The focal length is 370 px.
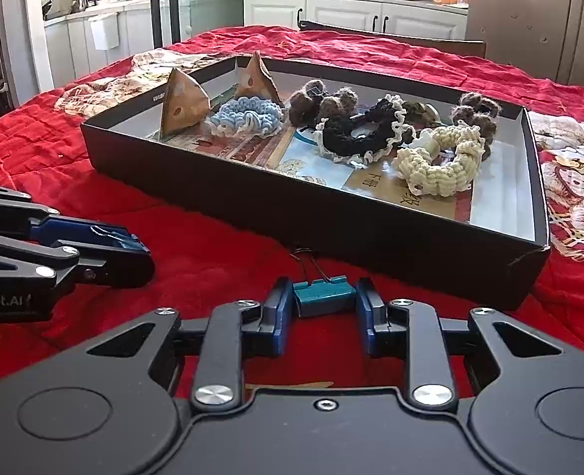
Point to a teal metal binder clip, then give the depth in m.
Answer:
[323, 294], 0.148 m

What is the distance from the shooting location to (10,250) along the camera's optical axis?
113mm

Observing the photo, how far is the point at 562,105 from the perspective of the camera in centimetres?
38.7

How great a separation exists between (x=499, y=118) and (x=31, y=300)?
36.2cm

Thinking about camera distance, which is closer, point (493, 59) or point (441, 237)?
point (441, 237)

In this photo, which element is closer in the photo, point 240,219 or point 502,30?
point 240,219

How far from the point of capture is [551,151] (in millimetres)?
290

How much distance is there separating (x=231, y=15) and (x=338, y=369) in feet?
7.965

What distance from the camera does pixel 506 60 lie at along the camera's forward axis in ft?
3.658

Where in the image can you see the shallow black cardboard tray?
[377, 252]

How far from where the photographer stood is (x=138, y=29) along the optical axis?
222.9cm

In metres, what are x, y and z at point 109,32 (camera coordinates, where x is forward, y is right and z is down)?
(2.363, -1.491, -1.557)

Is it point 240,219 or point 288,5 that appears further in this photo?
point 288,5

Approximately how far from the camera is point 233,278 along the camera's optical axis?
0.600ft

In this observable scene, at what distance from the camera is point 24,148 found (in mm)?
323

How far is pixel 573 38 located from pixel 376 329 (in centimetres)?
147.6

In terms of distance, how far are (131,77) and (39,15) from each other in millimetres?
1140

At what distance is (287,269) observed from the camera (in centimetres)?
18.8

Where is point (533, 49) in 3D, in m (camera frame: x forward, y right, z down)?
(1.031, 0.888, -0.679)
